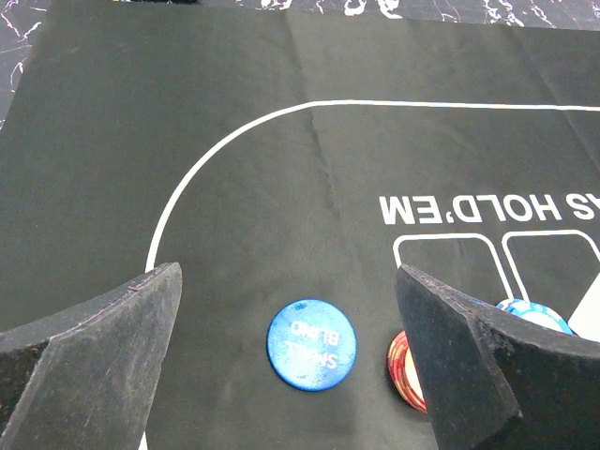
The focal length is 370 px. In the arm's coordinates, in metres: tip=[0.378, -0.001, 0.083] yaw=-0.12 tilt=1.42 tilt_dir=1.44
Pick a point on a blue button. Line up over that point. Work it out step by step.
Blue button: at (311, 344)
Where the gripper would land: (276, 320)
Offset right in the image ≈ 0.019 m
Offset up in the image ≈ -0.013 m
Image right, in the arm's axes = (cos(yaw), sin(yaw)) = (cos(-0.12), sin(-0.12)) = (0.993, -0.120)
Image up, in the arm's axes = (-sin(yaw), cos(yaw)) = (0.120, 0.993)
Move = offset right × image right + offset up × image up = 0.019 × (0.993, -0.120) + (-0.013) × (0.120, 0.993) = (0.017, -0.015) m
New position = tip + move = (0.378, -0.001) + (0.017, -0.015) = (0.395, -0.016) m
Length of the move = √(0.017² + (-0.015)²) = 0.023 m
Already lined up (within 0.02 m)? 0.023 ≥ 0.02, so no
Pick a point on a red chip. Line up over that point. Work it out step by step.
Red chip: at (401, 370)
Where the gripper would land: (276, 320)
Offset right in the image ≈ 0.064 m
Offset up in the image ≈ -0.028 m
Image right, in the arm's axes = (cos(yaw), sin(yaw)) = (cos(-0.12), sin(-0.12)) = (0.993, -0.120)
Image up, in the arm's axes = (-sin(yaw), cos(yaw)) = (0.120, 0.993)
Move = offset right × image right + offset up × image up = 0.064 × (0.993, -0.120) + (-0.028) × (0.120, 0.993) = (0.060, -0.035) m
New position = tip + move = (0.378, -0.001) + (0.060, -0.035) = (0.438, -0.036) m
Length of the move = √(0.060² + (-0.035)²) = 0.069 m
Already lined up (within 0.02 m)? 0.069 ≥ 0.02, so no
